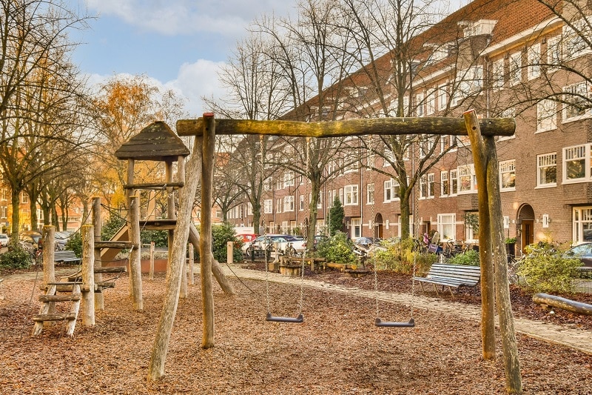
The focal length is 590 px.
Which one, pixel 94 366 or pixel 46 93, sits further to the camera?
pixel 46 93

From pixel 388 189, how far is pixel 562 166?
20.0 m

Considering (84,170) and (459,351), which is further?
(84,170)

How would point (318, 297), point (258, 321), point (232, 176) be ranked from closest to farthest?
point (258, 321) → point (318, 297) → point (232, 176)

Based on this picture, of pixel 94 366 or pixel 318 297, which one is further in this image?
pixel 318 297

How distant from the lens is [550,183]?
3200cm

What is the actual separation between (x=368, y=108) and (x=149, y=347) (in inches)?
740

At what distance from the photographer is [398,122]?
311 inches

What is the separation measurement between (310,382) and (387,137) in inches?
673

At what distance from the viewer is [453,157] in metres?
40.9

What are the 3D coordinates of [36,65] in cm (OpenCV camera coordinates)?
(-862, -438, 1967)

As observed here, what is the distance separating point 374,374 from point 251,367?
1524 mm

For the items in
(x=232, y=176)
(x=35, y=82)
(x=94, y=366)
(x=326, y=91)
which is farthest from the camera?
(x=232, y=176)

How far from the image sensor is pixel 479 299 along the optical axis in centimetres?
1423

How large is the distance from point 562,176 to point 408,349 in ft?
85.0

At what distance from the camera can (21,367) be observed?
24.3ft

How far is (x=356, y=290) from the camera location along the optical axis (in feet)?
55.5

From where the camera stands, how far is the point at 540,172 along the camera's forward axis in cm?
3278

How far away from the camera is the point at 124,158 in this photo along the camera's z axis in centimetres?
1359

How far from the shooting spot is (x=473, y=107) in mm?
22859

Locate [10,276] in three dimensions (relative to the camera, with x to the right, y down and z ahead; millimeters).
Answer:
(-10829, 3006, 22469)

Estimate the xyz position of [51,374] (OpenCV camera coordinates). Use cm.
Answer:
(-289, 209, 700)

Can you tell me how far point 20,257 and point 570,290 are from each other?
74.5 feet
